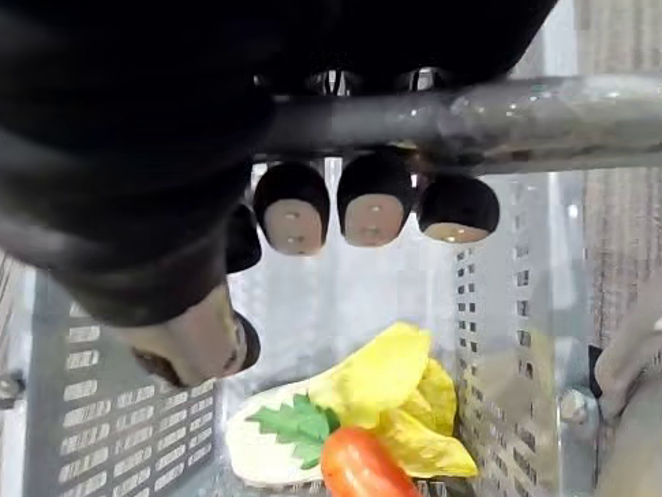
[request] Would you say the spot at pixel (578, 342) is behind the spot at pixel (649, 316), depth-wise, from the camera's view? (yes/no)
[reply] Yes.
[request] Would you say the spot at pixel (597, 410) is behind the spot at pixel (145, 351), depth-wise, from the camera's view? (yes/no)
[reply] Yes.
[request] Would you say the spot at pixel (269, 122) is behind the spot at pixel (184, 485), depth-wise, from the camera's view? (yes/no)
[reply] No.
[request] Estimate the camera's range to the spot at pixel (587, 467). Measure in mm. Say it as you would aloud.
[reply] One hundred thirty millimetres.
[request] Tell me how far it is between the spot at pixel (578, 342) and the spot at pixel (587, 467). Measure in mm. Say it as you would aloud.
[reply] Thirty-eight millimetres.
